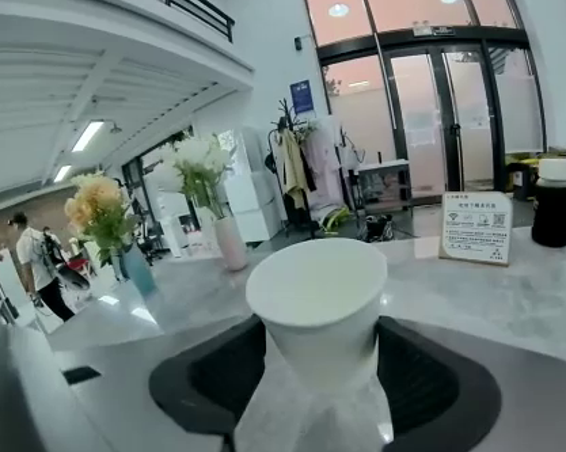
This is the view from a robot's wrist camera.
(1) Where along the depth axis is the spot at pixel column 456, row 110, counting from the camera?
Solution: 203 cm.
(2) The spot at pixel column 323, row 34: less than 180 cm from camera? Reply YES or NO.
Solution: NO
(3) How far does the spot at pixel column 151, row 98 lie from the point of view of this shot?
Solution: Its depth is about 278 cm.
(4) Which has the lower depth value, the spot at pixel column 238, row 99 or the spot at pixel column 418, row 144?
Solution: That would be the spot at pixel column 418, row 144.
